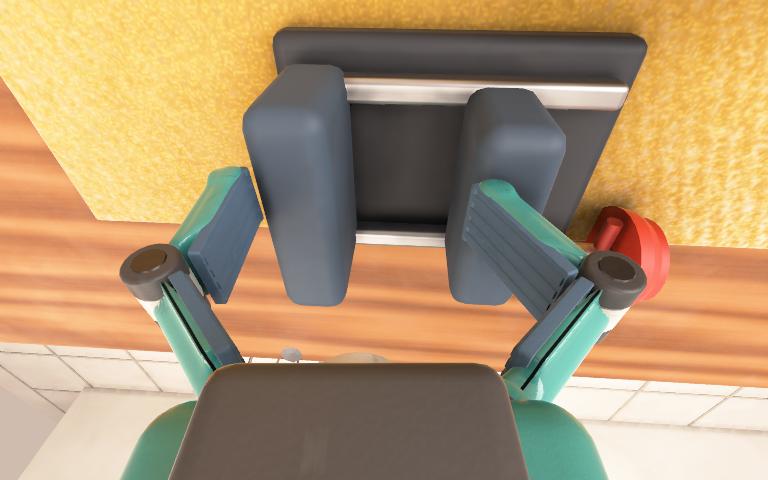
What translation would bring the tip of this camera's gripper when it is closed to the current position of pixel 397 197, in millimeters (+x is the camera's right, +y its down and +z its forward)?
(10, -7, 64)

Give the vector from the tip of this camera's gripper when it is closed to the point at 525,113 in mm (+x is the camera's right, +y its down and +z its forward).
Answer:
(52, -26, -13)

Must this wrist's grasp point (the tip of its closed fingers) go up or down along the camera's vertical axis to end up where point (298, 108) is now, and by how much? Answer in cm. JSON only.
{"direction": "up", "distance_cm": 2.5}

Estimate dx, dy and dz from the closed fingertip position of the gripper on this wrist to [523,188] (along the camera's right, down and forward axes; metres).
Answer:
(0.051, -0.001, -0.012)

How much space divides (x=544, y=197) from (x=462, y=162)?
0.121ft

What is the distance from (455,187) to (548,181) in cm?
4.9

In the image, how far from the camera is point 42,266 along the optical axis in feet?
0.95

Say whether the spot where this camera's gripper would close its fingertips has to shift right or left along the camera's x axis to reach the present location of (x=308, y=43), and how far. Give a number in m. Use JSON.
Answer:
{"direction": "left", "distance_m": 0.029}

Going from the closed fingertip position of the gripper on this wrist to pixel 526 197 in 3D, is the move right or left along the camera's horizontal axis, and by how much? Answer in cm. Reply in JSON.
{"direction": "right", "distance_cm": 5.3}

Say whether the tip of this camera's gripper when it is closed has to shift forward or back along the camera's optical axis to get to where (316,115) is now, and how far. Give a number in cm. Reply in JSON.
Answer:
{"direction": "back", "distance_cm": 2.1}

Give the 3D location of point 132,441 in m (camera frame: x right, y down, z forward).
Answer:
(-1.409, 1.129, 1.985)

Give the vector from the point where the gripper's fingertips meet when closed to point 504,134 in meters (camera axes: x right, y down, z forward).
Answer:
(0.042, -0.017, -0.021)

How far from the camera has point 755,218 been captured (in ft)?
0.69

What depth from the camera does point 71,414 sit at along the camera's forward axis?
2.09 metres

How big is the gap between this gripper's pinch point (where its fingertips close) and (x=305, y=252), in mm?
40

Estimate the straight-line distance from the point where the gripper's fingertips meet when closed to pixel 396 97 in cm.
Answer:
4.5

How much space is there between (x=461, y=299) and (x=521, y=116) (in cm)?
8.4

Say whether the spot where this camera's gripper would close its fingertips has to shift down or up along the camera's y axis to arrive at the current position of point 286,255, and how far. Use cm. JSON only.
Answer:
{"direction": "down", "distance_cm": 2.4}

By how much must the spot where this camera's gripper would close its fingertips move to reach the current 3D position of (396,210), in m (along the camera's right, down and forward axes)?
(0.010, 0.000, 0.070)

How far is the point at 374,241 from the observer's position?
203mm
